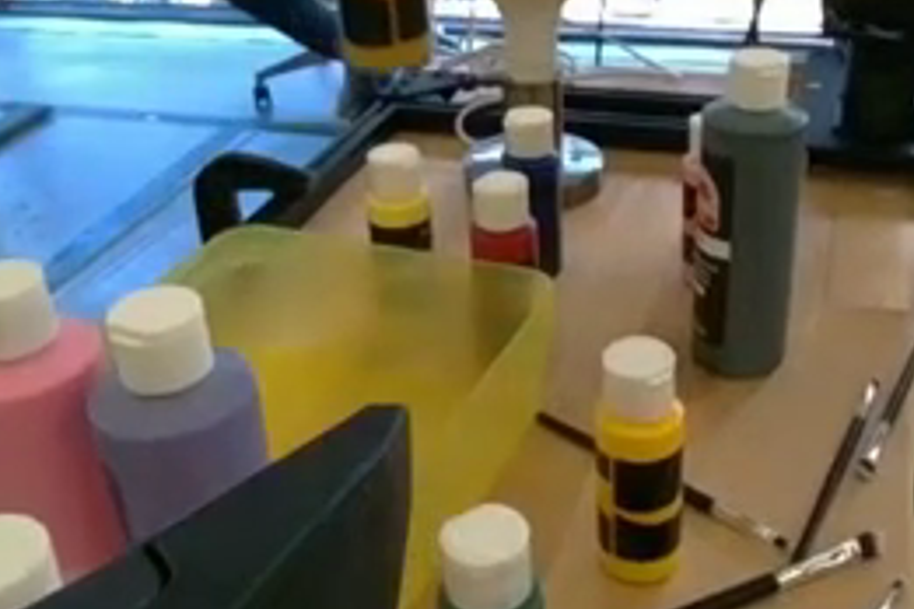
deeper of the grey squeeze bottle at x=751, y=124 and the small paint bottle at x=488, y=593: grey squeeze bottle
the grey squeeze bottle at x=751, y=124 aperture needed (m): 0.046
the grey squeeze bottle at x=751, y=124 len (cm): 16.5
